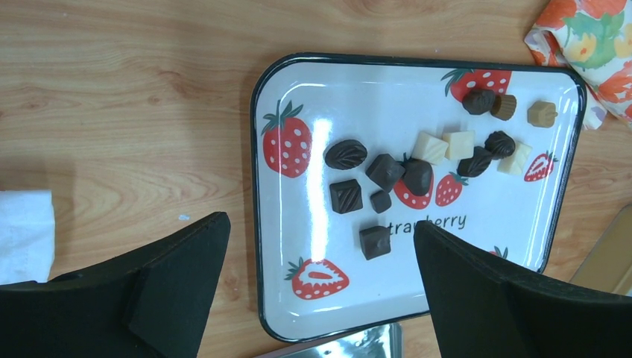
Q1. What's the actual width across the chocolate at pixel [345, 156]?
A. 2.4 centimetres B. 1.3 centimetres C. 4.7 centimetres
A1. A. 2.4 centimetres

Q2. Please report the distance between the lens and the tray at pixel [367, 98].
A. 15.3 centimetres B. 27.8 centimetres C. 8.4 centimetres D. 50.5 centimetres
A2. B. 27.8 centimetres

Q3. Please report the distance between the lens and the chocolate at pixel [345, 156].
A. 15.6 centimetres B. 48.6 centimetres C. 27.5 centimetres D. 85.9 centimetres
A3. C. 27.5 centimetres

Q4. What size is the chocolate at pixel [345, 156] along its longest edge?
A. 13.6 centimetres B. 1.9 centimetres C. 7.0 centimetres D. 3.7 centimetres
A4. D. 3.7 centimetres

